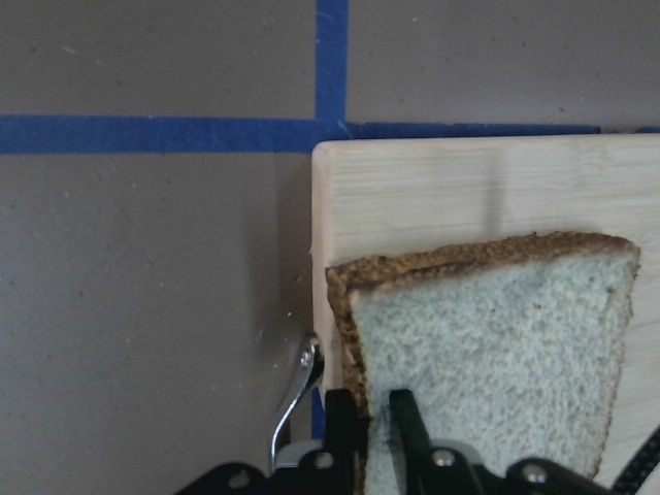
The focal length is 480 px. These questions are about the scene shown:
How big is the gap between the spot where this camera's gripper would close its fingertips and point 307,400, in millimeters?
23

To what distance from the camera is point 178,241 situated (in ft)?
0.467

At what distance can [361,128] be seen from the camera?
0.150 metres

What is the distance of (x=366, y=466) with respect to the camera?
0.146 meters

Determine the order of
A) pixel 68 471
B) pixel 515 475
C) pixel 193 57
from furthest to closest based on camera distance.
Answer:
pixel 68 471 → pixel 193 57 → pixel 515 475

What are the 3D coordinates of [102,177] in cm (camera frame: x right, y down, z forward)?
(-6.5, -1.8, 13.2)

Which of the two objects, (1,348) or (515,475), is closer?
(515,475)

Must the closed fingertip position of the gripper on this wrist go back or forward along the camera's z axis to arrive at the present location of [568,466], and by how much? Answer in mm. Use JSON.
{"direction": "forward", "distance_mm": 20}

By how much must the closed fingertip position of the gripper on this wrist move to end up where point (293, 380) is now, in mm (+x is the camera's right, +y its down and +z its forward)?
(-26, -13, 6)

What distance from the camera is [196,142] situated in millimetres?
137

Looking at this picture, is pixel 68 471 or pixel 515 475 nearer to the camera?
pixel 515 475

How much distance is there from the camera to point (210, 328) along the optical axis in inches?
6.00

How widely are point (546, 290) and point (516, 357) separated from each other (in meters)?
0.024

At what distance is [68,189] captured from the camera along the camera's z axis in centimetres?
13.0

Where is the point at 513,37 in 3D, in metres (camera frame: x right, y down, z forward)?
(0.058, -0.068, 0.157)

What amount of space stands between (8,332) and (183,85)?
0.086m

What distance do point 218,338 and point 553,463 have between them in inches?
3.96

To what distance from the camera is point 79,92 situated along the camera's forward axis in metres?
0.125

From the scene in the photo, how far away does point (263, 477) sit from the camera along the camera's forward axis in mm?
114

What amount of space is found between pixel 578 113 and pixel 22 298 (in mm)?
191

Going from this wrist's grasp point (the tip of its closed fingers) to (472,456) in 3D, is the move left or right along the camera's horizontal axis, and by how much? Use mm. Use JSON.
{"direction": "right", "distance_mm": 23}

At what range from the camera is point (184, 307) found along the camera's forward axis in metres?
0.148

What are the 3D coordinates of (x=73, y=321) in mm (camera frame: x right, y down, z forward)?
(-77, 22, 139)

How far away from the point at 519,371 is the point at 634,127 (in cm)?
10.5

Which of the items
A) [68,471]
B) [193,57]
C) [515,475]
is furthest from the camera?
[68,471]

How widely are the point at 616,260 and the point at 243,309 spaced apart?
125mm
